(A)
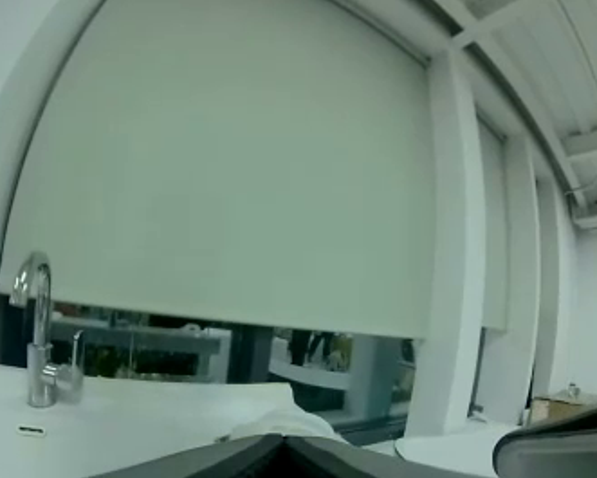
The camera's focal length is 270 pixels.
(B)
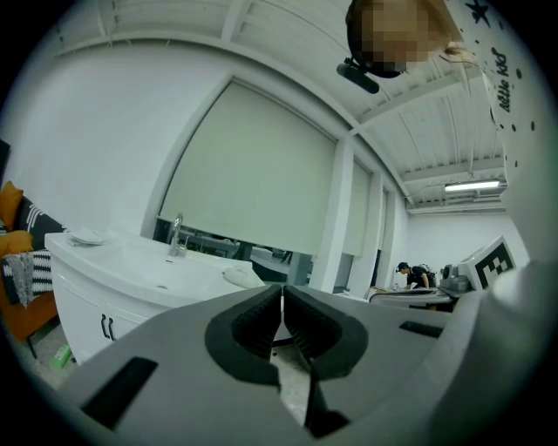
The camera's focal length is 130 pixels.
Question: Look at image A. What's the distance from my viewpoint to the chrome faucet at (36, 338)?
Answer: Approximately 31.0 cm.

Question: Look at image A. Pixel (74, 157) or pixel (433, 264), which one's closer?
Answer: Pixel (74, 157).

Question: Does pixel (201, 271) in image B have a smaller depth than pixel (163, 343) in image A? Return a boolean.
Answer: True

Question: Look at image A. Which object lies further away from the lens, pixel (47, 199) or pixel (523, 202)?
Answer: Pixel (523, 202).

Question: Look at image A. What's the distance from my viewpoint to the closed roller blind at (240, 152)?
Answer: Approximately 81.3 cm.

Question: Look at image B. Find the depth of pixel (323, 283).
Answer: Approximately 126.7 cm.

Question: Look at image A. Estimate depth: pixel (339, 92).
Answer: Approximately 106.6 cm.

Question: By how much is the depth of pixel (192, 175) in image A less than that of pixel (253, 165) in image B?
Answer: 34.9 cm.

